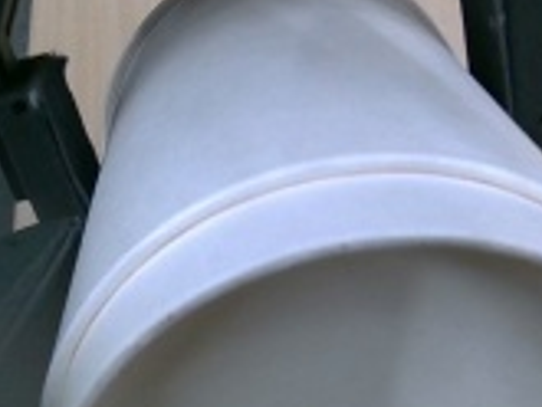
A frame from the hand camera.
> Under 0.1 m from the camera, the spot at column 517, row 287? Reply YES or NO.
YES.
> Work out how far the cup at pixel column 356, row 369 is from the camera's viewpoint. I need it in m.
Approx. 0.067 m.
> Give me the depth of the spot at column 126, row 395. I need it in m.
Approx. 0.067 m.
> How far is the spot at column 517, row 287 to the cup at pixel column 356, row 369? I need it in m.
Approx. 0.017 m.
> Is the distance from the camera to the spot at column 18, row 297 greater than the distance to the spot at column 54, row 109? Reply YES or NO.
NO.
> ok so the spot at column 57, row 297 and the spot at column 93, row 50, which one is further away from the camera in this shot
The spot at column 93, row 50.
